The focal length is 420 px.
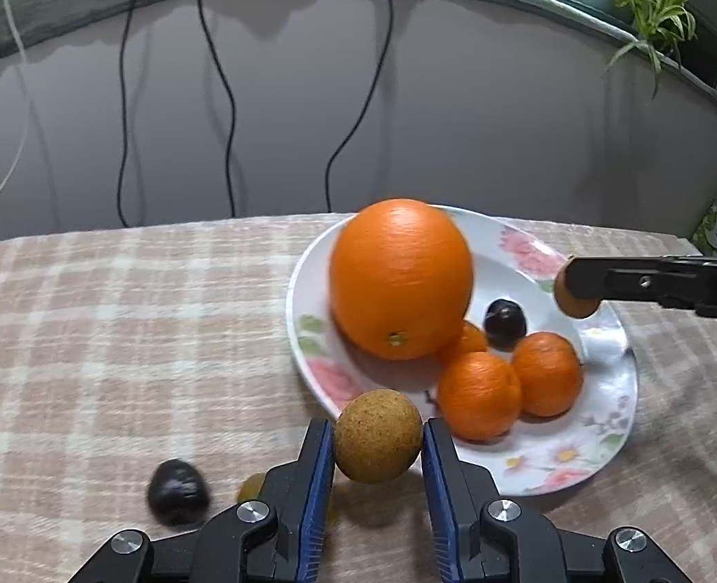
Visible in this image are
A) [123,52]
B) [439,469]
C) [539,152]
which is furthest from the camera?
[539,152]

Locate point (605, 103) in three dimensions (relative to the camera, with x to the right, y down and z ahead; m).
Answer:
(0.319, -0.255, 0.447)

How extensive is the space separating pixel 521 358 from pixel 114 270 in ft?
0.741

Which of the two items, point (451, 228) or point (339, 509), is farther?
point (451, 228)

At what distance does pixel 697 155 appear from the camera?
530 mm

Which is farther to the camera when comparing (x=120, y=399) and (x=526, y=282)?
(x=526, y=282)

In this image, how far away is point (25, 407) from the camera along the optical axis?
15.0cm

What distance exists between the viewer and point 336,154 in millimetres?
445

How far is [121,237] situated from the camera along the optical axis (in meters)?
0.241

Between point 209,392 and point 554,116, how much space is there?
19.40 inches

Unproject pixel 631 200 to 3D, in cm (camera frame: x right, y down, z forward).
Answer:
(44.5, -15.9, 57.9)

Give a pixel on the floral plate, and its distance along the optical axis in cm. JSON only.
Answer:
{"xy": [607, 435], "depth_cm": 15.4}

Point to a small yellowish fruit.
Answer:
[251, 487]

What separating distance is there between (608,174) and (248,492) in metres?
0.627

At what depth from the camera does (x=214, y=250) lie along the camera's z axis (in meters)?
0.247

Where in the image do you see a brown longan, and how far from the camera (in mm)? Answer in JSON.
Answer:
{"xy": [378, 438], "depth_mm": 112}

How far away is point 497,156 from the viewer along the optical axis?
48.7cm

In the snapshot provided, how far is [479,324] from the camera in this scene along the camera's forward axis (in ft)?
0.738

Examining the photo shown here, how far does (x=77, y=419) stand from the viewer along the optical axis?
15.3 centimetres

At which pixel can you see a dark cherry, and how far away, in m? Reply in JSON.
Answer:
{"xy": [504, 322], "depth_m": 0.207}
